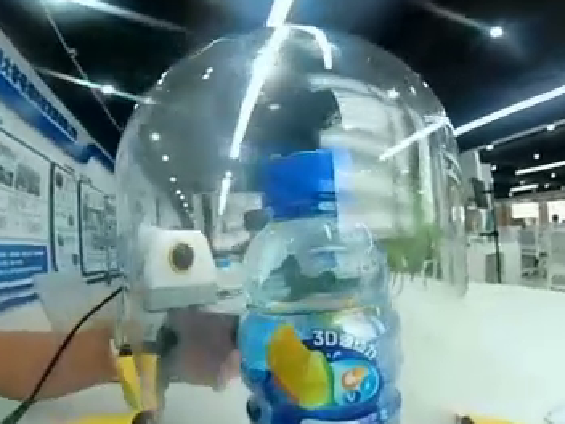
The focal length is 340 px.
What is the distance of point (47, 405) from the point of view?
31.7cm

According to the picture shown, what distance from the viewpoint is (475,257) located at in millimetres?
3339

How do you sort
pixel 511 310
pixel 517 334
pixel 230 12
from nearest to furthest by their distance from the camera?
1. pixel 517 334
2. pixel 511 310
3. pixel 230 12

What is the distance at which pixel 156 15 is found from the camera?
240.7 cm

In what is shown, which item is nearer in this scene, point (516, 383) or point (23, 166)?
point (516, 383)

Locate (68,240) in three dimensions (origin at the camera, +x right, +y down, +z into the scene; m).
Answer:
(-2.140, 0.211, 2.896)

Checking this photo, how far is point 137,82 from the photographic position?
3.35 m

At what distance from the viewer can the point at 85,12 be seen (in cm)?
214.4

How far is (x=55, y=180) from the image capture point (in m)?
2.69

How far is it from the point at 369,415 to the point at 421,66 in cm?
369.4

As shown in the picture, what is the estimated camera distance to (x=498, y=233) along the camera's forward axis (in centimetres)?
337.6

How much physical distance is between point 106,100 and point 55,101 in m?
0.95

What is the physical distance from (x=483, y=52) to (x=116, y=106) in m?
4.17

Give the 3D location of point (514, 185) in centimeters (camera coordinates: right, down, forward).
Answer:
(380.0, -55.8, 467.3)

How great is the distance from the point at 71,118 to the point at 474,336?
3965mm

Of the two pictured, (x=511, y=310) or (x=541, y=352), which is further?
(x=511, y=310)

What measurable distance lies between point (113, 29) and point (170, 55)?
2.215ft

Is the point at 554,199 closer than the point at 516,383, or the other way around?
the point at 516,383

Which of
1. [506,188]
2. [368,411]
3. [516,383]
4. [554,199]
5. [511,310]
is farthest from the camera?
[506,188]

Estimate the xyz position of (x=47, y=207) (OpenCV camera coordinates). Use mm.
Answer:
(-2091, -106, 2499)

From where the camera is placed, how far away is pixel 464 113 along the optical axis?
379.1cm

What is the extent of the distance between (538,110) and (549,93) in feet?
1.47

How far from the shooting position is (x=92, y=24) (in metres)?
2.32
